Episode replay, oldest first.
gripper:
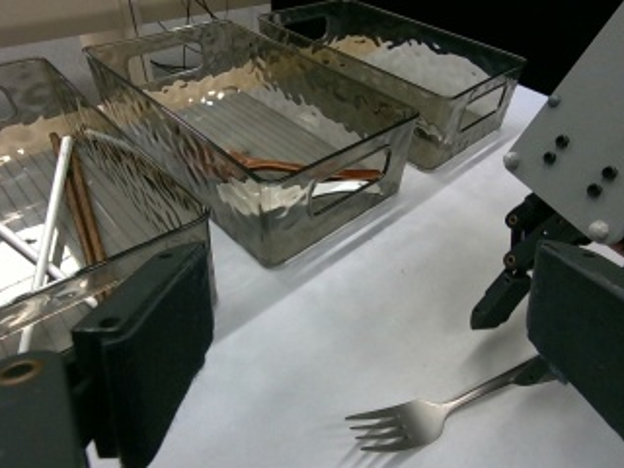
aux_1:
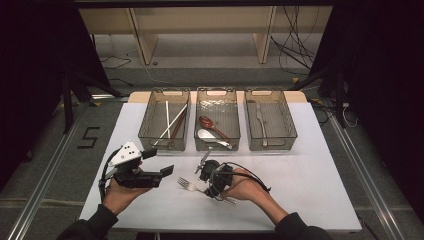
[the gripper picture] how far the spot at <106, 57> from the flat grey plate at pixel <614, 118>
40.1cm.
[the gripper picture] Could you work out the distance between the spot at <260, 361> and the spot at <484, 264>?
18.1cm.
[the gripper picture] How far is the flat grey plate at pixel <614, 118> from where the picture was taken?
13.8cm.
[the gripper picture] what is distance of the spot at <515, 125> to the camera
47.5cm.
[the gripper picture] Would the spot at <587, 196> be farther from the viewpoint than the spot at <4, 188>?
No.
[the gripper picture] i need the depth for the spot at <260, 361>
25.1cm.
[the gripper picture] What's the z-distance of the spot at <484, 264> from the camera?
31.4cm.
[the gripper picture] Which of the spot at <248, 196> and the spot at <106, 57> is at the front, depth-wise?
The spot at <248, 196>.
